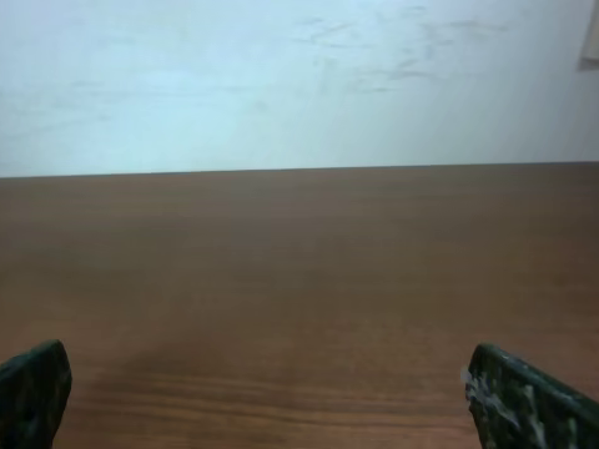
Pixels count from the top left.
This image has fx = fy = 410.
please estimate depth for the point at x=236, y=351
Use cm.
It's about 32.2 cm away.
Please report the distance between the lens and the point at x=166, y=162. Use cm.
About 63.4 cm from the camera.
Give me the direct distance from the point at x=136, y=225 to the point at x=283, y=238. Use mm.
I'd say 196 mm.
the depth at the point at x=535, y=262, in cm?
I'd say 41.5 cm.
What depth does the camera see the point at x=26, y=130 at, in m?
Estimated at 0.610 m.
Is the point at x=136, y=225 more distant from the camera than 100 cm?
No
